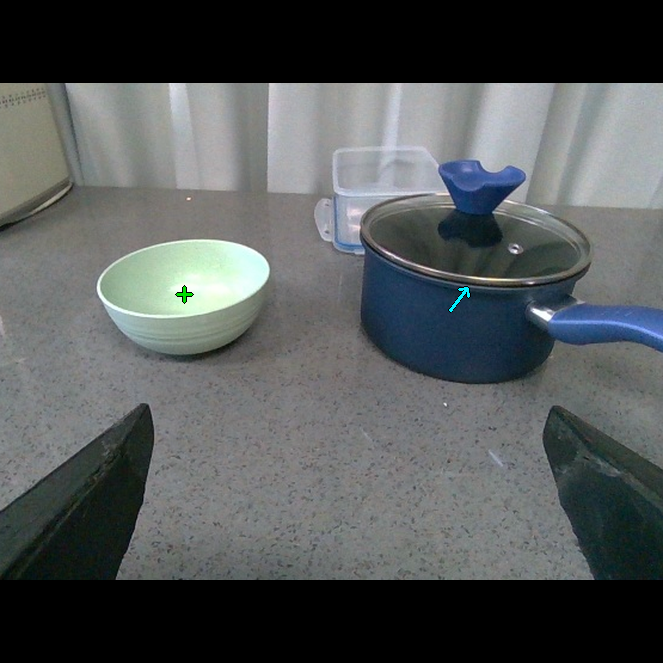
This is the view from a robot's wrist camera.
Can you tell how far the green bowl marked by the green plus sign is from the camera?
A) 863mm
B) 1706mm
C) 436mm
C)
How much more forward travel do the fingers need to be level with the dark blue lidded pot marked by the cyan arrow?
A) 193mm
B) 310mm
A)
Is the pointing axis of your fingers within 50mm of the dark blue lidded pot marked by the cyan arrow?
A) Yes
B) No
B)
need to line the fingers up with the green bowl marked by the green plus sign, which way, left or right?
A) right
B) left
B)
